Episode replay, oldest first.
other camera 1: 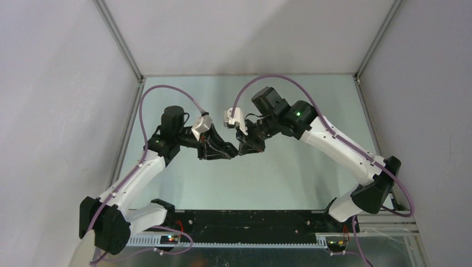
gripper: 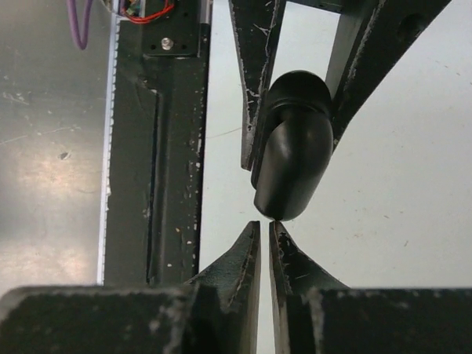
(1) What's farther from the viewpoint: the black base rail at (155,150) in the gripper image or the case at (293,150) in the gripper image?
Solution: I'd go with the black base rail.
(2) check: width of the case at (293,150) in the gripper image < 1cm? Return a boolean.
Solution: False
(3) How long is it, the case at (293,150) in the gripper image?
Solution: It comes to about 5.7cm.
